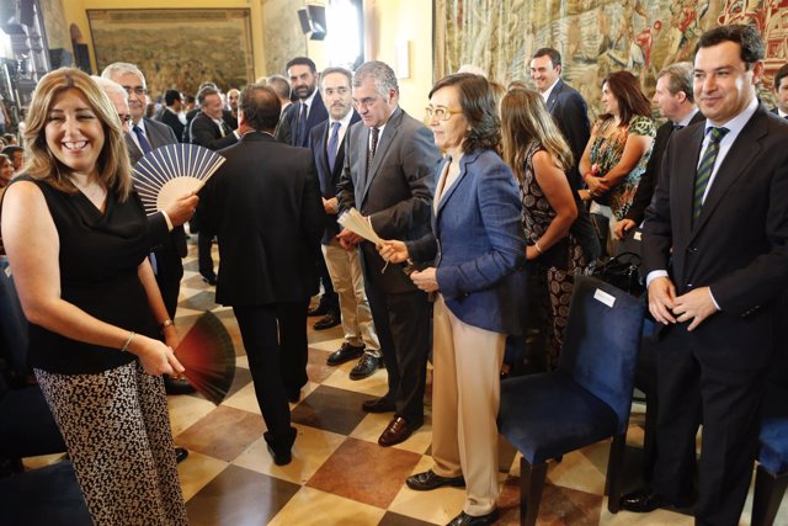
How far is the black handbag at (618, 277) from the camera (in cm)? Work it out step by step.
Endpoints: (593, 267), (644, 290)
Real size ≈ 24.3 cm
Apparent size = √((644 - 593)² + (290 - 267)²) = 56 px
Focal length ≈ 520 px
Depth = focal length · real size / apparent size = 520 · 24.3 / 56 = 225.6 cm
